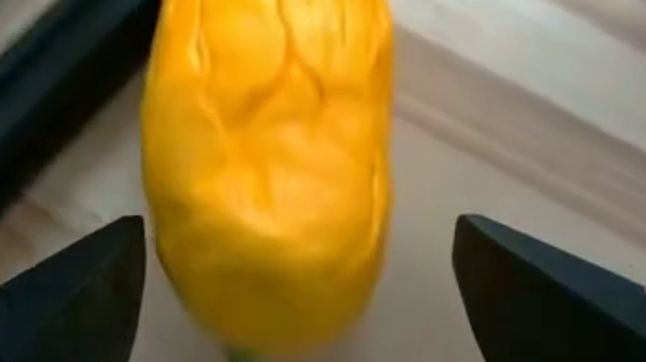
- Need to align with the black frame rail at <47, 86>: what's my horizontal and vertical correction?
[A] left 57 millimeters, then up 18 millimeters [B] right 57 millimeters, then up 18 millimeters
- [A] left 57 millimeters, then up 18 millimeters
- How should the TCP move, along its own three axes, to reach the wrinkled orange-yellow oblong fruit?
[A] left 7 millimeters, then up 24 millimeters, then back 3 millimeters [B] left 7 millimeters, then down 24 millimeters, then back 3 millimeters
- [A] left 7 millimeters, then up 24 millimeters, then back 3 millimeters
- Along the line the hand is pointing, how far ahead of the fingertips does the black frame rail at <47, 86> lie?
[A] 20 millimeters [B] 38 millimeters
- [B] 38 millimeters
